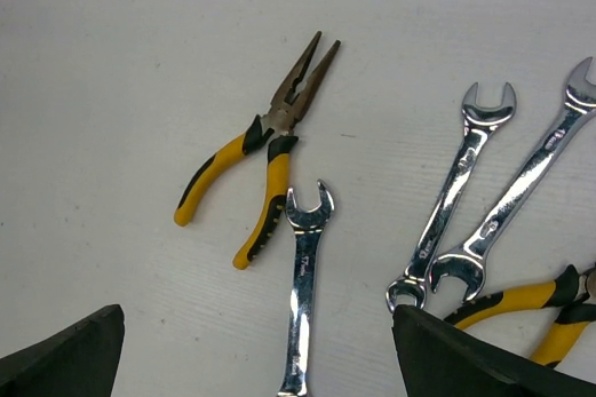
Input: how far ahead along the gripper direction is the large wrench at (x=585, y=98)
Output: 141 mm
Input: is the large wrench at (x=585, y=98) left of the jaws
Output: Nope
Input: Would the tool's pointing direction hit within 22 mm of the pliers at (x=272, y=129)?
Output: Nope
